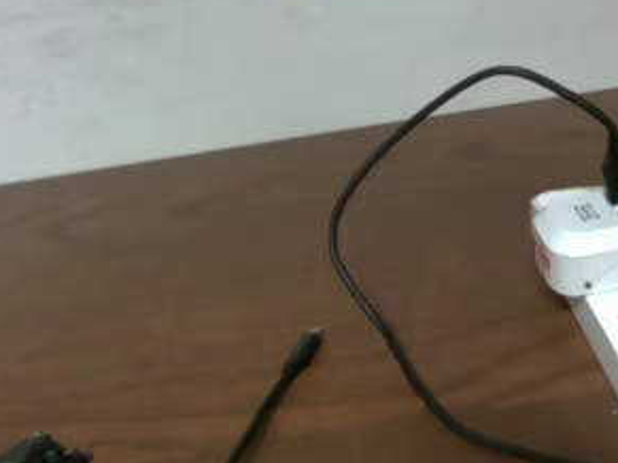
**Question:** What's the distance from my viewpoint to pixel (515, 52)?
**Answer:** 57.3 centimeters

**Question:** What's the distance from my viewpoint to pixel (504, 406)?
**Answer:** 30.9 centimeters

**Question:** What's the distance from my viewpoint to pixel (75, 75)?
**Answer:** 60.1 centimeters

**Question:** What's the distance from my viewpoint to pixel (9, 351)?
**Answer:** 43.1 centimeters

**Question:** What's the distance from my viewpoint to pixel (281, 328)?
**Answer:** 39.5 centimeters

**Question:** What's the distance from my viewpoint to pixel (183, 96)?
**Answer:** 60.7 centimeters

